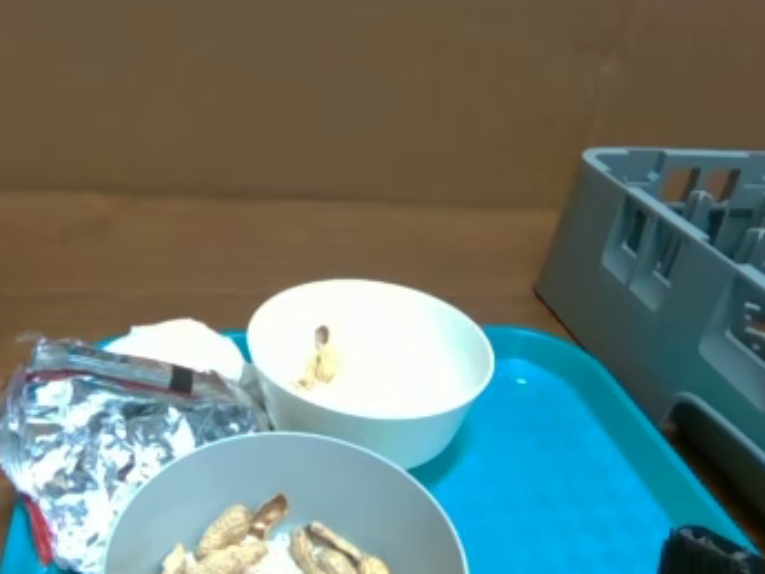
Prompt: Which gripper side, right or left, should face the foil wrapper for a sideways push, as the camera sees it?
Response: Left

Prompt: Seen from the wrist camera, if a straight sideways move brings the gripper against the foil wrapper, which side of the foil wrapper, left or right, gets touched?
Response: Right

